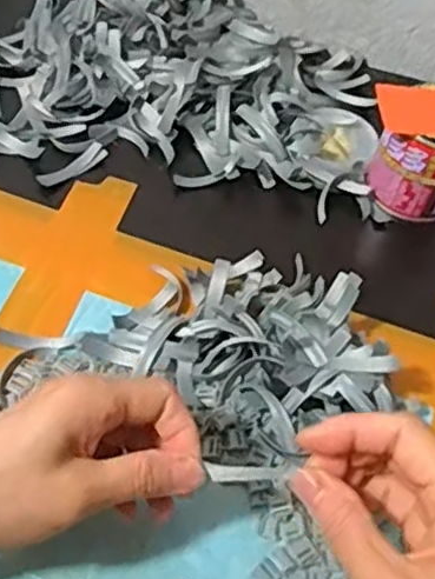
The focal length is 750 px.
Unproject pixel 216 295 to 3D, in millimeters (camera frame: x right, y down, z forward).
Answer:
(-1, 4, 463)

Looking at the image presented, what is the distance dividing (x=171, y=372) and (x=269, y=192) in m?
0.18

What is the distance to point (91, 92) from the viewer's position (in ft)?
1.88

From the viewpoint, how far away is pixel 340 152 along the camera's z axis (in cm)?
55.9

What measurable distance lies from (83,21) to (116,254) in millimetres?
245

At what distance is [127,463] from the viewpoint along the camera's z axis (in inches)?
12.88

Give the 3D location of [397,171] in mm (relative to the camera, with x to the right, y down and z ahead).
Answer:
(121, -80, 520)

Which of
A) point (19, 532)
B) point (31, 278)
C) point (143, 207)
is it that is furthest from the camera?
point (143, 207)

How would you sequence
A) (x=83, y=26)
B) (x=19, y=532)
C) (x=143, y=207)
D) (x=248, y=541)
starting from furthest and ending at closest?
(x=83, y=26), (x=143, y=207), (x=248, y=541), (x=19, y=532)

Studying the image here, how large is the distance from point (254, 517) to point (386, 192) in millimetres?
259

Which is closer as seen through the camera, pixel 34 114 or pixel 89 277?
pixel 89 277

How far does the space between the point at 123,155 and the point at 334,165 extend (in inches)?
6.01

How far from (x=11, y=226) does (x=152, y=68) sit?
0.570ft

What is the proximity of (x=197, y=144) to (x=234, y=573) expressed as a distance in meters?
0.31

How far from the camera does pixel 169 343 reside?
1.437 feet

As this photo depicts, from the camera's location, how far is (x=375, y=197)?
550mm

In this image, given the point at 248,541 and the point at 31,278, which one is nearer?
the point at 248,541

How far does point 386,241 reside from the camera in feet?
1.90

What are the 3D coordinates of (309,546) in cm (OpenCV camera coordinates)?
(4.6, 13.1, 39.1)

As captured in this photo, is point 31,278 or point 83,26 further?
point 83,26

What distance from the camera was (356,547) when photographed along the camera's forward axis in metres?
0.30

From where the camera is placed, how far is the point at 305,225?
1.817ft

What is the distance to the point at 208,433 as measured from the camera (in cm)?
41.7
